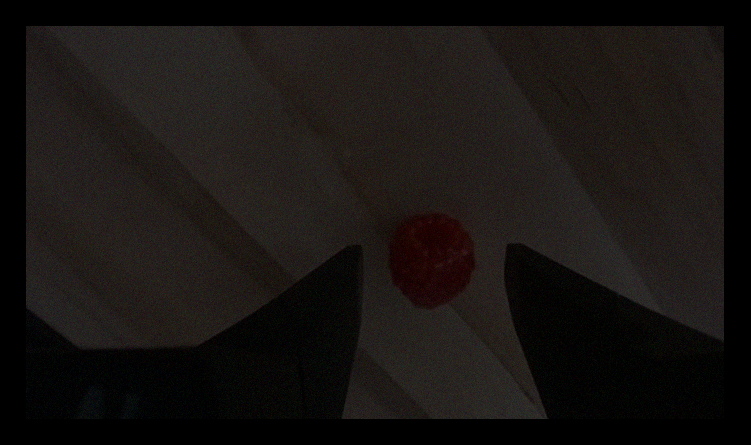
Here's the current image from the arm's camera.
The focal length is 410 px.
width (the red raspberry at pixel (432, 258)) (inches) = 0.9
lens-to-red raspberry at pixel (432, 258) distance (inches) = 4.2
